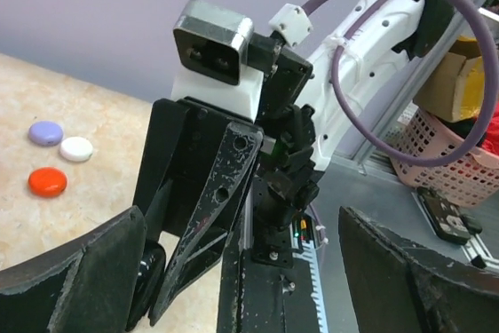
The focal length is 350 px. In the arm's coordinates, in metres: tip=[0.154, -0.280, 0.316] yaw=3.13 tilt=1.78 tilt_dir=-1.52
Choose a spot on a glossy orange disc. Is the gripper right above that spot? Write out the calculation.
Glossy orange disc: pixel (46, 181)
Where the gripper would land: below the image
Offset right in the image ≈ -0.205 m
Offset up in the image ≈ 0.265 m
Image right, in the arm's axes = (cos(yaw), sin(yaw)) = (cos(3.13), sin(3.13)) = (-1.000, 0.012)
Image up, in the arm's axes = (-sin(yaw), cos(yaw)) = (-0.012, -1.000)
Move = offset right × image right + offset up × image up = -0.205 × (-1.000, 0.012) + 0.265 × (-0.012, -1.000) = (0.202, -0.267) m
Target = tip + move = (0.154, -0.280) + (0.202, -0.267) = (0.356, -0.547) m
Length of the move = √(0.202² + (-0.267)²) = 0.335 m
Lined up (within 0.02 m)? 0.335 ≥ 0.02, so no
